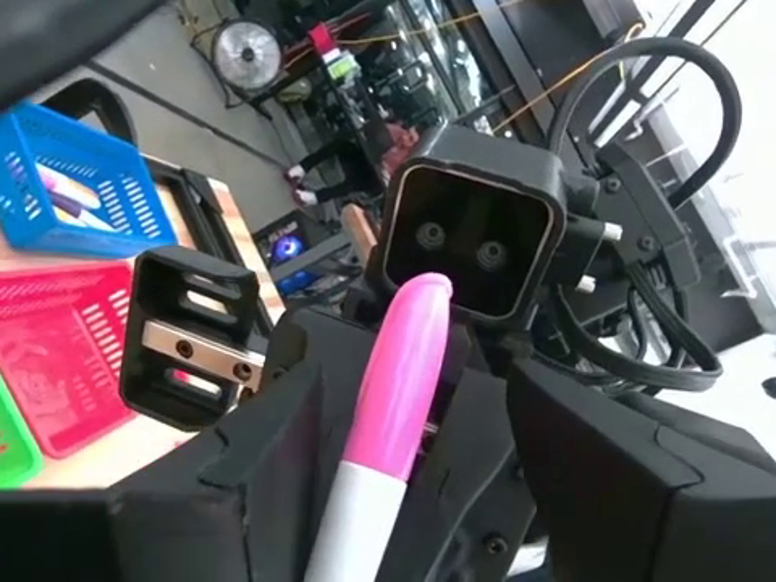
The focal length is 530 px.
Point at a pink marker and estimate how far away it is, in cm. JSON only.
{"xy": [398, 382], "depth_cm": 9.6}
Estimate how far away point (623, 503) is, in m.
0.068
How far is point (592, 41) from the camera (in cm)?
395.6
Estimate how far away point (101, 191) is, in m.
0.519
